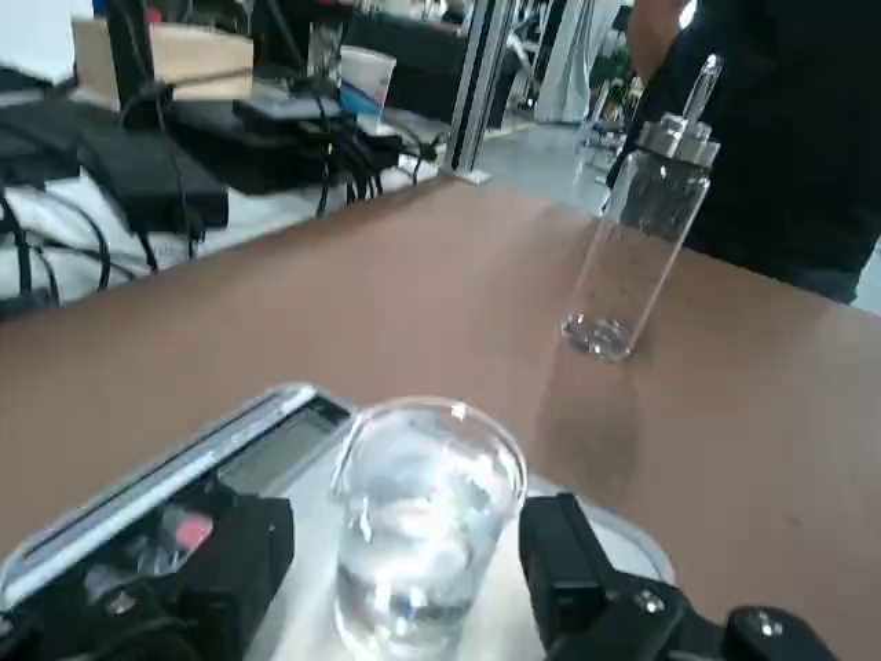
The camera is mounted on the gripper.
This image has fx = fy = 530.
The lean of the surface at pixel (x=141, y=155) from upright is 89 degrees.
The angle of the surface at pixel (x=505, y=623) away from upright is 89 degrees.
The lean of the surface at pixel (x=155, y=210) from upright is 6 degrees.
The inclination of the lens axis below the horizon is 30 degrees.
